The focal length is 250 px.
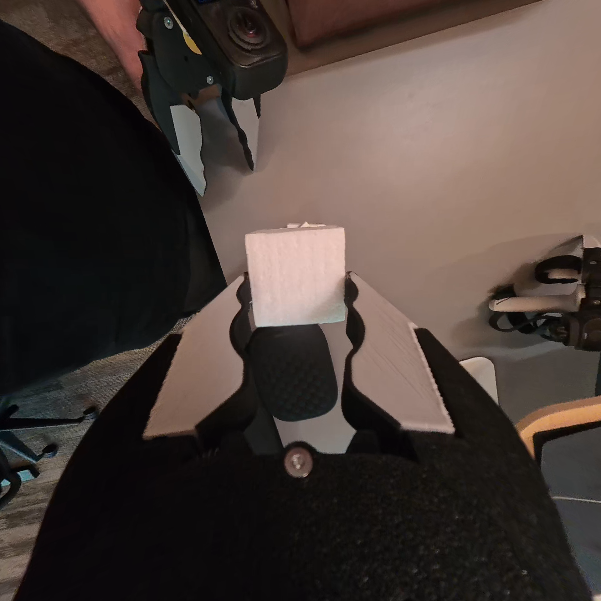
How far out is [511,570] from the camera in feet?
0.13

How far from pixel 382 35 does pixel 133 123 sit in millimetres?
317

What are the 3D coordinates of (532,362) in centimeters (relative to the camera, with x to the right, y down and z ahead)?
(38.9, 10.4, 42.3)

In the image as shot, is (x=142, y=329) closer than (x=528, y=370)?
Yes

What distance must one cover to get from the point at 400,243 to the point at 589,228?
0.27 metres

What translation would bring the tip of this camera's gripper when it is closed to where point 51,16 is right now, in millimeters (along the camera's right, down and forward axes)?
(-904, -1016, 761)

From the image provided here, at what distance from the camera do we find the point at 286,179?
337 mm

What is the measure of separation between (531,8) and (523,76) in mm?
64

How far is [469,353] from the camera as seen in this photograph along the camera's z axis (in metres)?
0.42

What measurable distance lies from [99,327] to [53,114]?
188 mm

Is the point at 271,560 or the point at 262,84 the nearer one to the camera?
the point at 271,560

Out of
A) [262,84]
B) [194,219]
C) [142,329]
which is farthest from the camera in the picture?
[194,219]

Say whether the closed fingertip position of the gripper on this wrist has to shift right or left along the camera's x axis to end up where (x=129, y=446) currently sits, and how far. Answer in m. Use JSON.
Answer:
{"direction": "left", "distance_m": 0.039}

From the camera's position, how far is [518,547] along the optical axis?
43mm

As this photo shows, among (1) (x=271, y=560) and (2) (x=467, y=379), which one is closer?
(1) (x=271, y=560)

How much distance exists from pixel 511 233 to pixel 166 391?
46.1cm

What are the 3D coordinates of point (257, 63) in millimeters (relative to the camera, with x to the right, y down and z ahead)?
(-25, -138, 146)

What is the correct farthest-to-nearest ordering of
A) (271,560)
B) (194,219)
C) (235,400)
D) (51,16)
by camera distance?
(51,16)
(194,219)
(235,400)
(271,560)

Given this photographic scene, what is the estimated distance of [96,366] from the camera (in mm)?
1328

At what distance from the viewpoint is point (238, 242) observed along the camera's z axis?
36.1 centimetres

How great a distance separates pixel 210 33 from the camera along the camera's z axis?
142 millimetres

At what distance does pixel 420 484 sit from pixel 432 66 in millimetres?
425

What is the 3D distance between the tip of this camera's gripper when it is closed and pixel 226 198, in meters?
0.25

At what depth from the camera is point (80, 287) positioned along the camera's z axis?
0.763ft

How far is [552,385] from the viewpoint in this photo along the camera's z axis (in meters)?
0.44

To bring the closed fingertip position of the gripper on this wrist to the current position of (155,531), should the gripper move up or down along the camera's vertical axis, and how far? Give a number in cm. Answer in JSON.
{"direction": "down", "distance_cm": 5.3}

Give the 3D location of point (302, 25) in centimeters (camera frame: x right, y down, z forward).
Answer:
(0.2, -30.3, 27.8)
